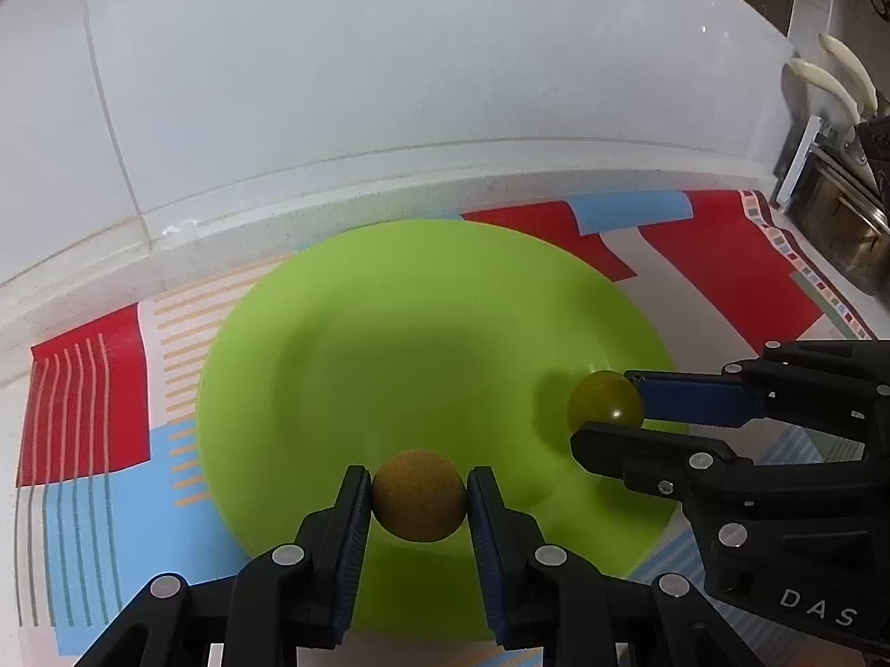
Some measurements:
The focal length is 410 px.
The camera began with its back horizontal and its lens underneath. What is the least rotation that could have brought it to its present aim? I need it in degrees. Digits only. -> 43
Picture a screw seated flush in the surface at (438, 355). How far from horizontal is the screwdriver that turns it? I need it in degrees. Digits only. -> 87
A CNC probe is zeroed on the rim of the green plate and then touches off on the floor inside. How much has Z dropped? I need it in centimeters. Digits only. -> 1.6
